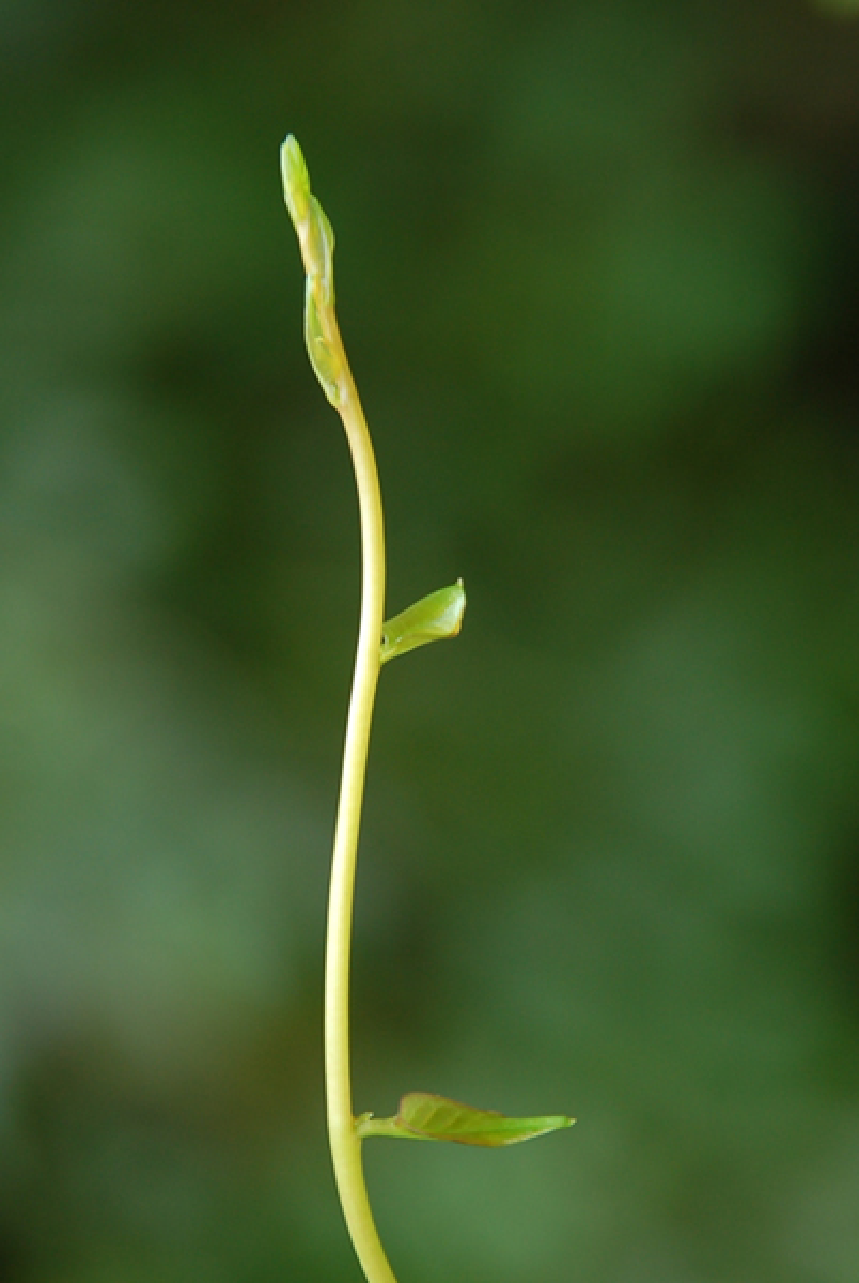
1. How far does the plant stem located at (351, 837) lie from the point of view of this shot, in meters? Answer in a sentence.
Looking through the camera, the plant stem located at (351, 837) is about 0.138 meters away.
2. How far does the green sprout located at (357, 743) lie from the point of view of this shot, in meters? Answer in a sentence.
Looking through the camera, the green sprout located at (357, 743) is about 0.140 meters away.
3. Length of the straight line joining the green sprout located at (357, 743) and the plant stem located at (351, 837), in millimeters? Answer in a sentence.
The direct distance between the green sprout located at (357, 743) and the plant stem located at (351, 837) works out to 8 millimeters.
